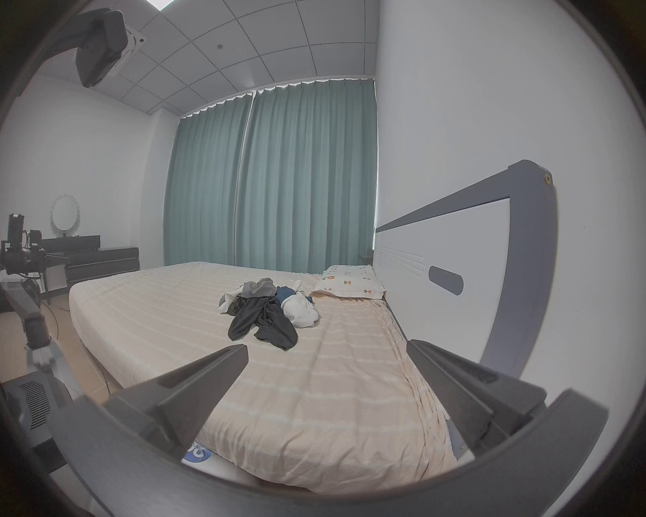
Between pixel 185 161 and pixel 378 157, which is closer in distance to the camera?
pixel 378 157

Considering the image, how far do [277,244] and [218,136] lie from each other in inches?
75.39

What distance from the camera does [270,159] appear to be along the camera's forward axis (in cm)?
193.2

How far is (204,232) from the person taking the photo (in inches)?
87.00

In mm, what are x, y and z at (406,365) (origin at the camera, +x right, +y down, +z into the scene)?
(236, 294, 411)

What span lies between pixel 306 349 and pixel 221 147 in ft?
9.100

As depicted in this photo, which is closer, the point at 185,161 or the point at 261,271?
the point at 261,271

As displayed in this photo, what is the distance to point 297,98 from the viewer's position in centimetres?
178.1

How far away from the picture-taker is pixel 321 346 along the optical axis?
0.525 metres

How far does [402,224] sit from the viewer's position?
69.6 centimetres

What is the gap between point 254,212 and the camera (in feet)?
6.711

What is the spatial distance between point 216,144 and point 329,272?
2516 millimetres

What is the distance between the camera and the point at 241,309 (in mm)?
677

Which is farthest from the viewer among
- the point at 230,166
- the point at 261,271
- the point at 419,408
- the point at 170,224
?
the point at 170,224

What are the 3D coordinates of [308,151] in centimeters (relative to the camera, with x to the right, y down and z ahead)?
(-16.6, -126.6, 185.4)

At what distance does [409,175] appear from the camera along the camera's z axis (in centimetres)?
64.5

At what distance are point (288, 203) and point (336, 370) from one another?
1.862m

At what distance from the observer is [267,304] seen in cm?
67.5

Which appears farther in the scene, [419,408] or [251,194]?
[251,194]

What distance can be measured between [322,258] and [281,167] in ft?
3.937

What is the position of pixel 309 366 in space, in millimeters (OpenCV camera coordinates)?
(-36, 290, 429)

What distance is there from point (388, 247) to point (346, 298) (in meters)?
0.379

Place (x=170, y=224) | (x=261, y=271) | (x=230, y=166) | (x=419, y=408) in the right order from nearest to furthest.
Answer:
(x=419, y=408) < (x=261, y=271) < (x=230, y=166) < (x=170, y=224)
